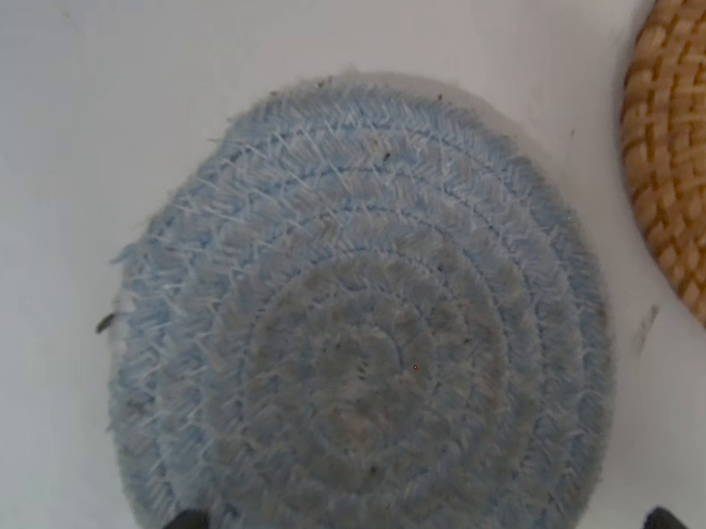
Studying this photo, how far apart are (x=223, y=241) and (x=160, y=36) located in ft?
0.13

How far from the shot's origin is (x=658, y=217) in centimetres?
9.9

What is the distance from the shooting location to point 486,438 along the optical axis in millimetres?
99

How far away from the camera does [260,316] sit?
102 mm

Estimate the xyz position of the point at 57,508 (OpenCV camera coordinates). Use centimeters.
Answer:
(-5.5, 4.4, 10.4)

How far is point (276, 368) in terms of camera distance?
0.10 m

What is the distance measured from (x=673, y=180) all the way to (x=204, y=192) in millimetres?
99

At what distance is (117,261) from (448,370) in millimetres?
69

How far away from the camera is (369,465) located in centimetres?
10.0

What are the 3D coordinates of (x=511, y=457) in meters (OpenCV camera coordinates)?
(0.033, 0.037, 0.099)

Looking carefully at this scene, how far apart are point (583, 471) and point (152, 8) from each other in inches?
4.95

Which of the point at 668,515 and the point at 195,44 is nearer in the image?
the point at 668,515

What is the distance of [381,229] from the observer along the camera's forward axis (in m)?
0.10

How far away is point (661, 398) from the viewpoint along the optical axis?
0.10 metres

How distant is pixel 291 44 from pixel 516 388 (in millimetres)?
81

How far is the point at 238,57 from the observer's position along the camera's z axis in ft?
0.34

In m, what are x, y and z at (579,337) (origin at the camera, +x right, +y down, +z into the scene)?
(0.049, 0.015, 0.099)

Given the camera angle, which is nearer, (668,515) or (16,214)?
(668,515)

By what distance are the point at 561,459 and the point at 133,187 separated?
10.1 centimetres

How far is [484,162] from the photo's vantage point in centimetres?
10.0
